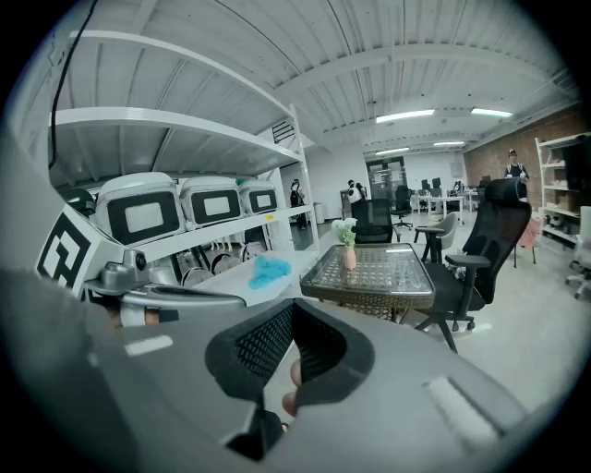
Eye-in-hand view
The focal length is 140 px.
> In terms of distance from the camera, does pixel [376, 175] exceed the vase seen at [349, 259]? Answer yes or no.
yes
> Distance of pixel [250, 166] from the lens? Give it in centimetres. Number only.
107.7
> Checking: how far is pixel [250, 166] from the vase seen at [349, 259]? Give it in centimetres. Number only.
102.8
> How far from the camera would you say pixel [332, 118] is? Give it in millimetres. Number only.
2615
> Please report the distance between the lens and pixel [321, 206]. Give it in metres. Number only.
4.733
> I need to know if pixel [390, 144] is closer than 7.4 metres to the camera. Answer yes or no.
yes
